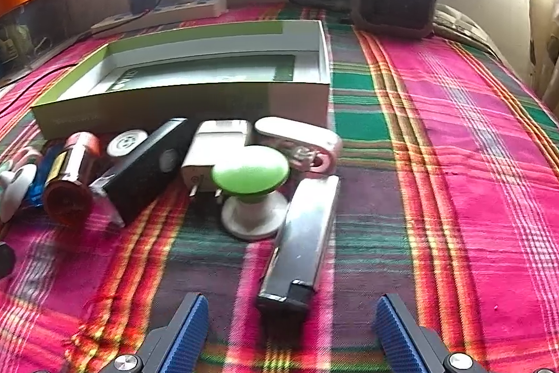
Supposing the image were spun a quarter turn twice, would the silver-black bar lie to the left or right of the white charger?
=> Left.
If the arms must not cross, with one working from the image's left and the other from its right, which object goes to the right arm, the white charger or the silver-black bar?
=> The silver-black bar.
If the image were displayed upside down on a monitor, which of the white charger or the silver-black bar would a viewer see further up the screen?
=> The silver-black bar.
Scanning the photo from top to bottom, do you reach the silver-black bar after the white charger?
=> Yes.
